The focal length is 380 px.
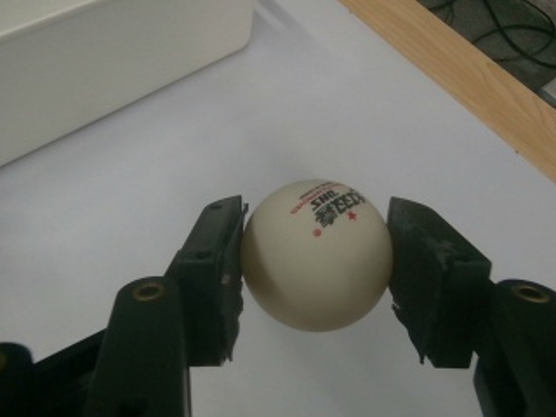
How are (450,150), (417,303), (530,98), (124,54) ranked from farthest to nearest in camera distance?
1. (530,98)
2. (450,150)
3. (124,54)
4. (417,303)

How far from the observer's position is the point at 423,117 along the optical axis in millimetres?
317

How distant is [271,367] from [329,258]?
16.5cm

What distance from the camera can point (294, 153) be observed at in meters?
0.290

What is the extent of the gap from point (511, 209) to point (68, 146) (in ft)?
1.099

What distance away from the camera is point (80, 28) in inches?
8.41

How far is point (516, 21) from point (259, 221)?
167.7 cm

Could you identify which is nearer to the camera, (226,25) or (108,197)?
(108,197)

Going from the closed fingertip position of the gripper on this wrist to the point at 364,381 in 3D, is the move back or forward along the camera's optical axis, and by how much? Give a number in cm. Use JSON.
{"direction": "forward", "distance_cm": 11.5}

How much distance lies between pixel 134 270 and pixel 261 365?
0.327ft

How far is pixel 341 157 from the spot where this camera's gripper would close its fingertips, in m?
0.191

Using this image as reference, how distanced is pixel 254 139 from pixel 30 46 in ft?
0.495

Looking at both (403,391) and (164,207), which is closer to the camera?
(403,391)

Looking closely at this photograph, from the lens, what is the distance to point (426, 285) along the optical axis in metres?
0.078

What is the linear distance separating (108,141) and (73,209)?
57 millimetres

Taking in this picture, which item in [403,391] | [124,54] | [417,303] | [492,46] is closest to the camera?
[417,303]

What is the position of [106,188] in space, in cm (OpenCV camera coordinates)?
(-12.0, -1.4, 26.3)

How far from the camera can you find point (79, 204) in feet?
0.842

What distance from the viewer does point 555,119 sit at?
35.7cm

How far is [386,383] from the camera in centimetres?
22.8

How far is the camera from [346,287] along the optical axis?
8.4cm

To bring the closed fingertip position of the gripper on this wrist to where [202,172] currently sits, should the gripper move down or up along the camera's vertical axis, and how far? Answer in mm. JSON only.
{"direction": "up", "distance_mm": 32}

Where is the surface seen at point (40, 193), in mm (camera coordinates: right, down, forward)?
(-162, -10, 257)

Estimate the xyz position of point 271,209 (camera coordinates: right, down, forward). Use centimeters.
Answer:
(-0.1, 0.0, 9.2)

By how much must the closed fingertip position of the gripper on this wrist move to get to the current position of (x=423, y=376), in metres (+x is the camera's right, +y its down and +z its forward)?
(0.081, 0.097, 0.119)

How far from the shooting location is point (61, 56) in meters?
0.219

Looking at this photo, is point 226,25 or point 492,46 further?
point 492,46
